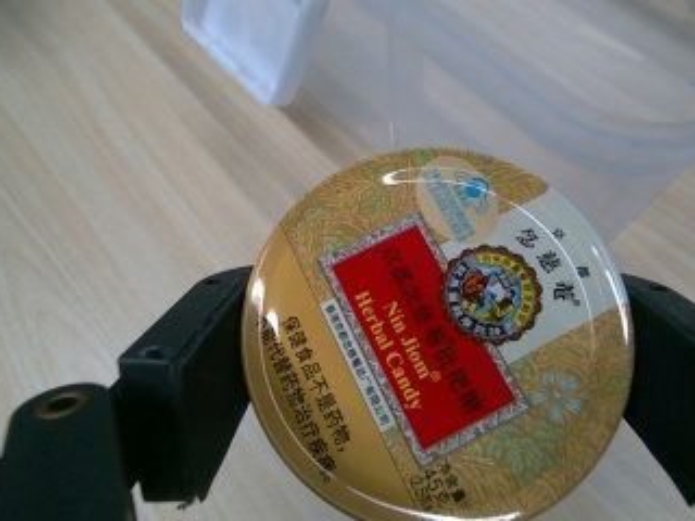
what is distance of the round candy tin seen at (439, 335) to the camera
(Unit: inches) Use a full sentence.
Seen from the camera, the round candy tin seen at (439, 335) lies at a depth of 2.8 inches.
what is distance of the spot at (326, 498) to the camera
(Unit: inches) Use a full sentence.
Seen from the camera, the spot at (326, 498) lies at a depth of 2.6 inches.
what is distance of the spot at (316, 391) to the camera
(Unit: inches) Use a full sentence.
Seen from the camera, the spot at (316, 391) lies at a depth of 2.8 inches.
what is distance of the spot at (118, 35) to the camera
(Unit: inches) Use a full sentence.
Seen from the camera, the spot at (118, 35) lies at a depth of 11.3 inches.
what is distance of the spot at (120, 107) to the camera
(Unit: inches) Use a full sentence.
Seen from the camera, the spot at (120, 107) lies at a depth of 10.4 inches.
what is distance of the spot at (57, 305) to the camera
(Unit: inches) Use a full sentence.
Seen from the camera, the spot at (57, 305) lies at a depth of 8.7 inches.
